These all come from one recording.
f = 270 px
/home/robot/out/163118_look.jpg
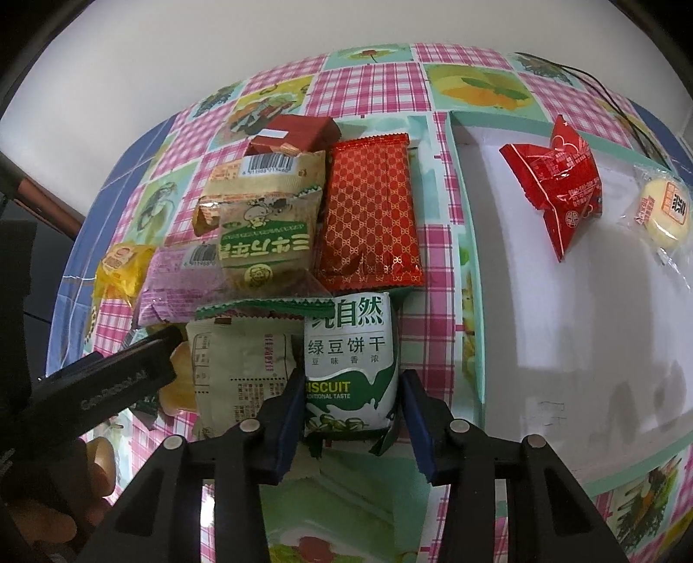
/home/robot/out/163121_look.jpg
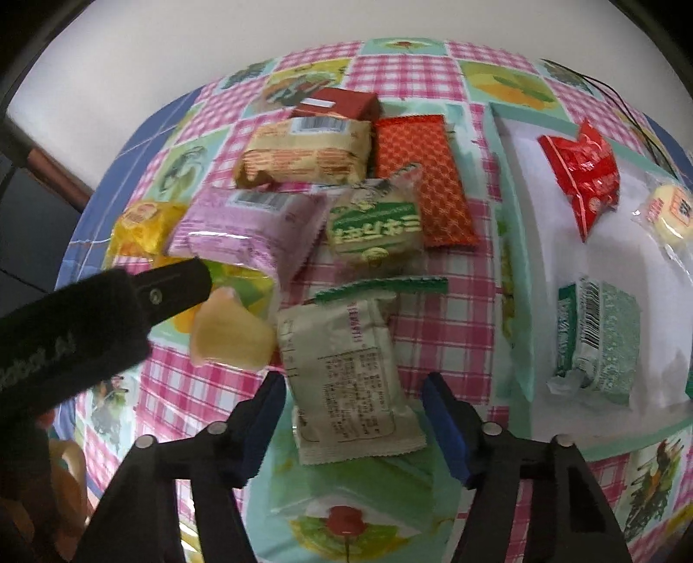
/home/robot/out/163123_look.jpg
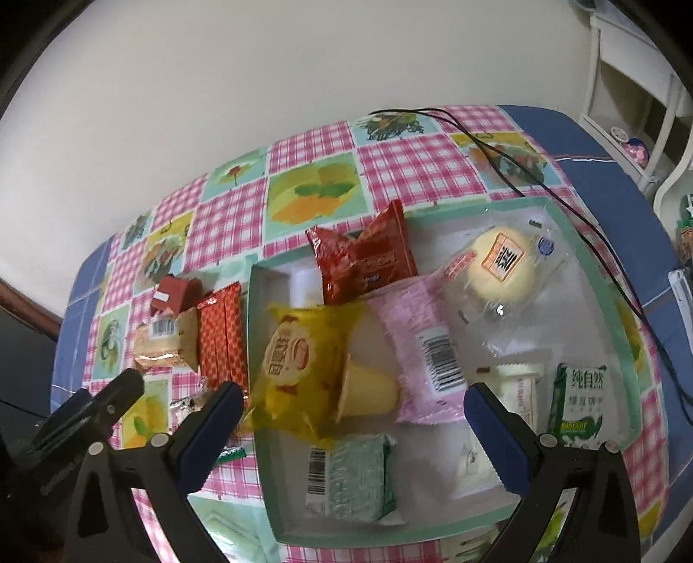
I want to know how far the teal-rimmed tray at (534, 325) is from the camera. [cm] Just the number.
17.5
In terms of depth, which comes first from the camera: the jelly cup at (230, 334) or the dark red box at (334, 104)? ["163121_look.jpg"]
jelly cup
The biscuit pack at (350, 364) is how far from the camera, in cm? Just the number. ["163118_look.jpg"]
10.9
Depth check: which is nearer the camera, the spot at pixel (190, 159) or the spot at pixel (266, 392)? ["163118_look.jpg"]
spot at pixel (266, 392)
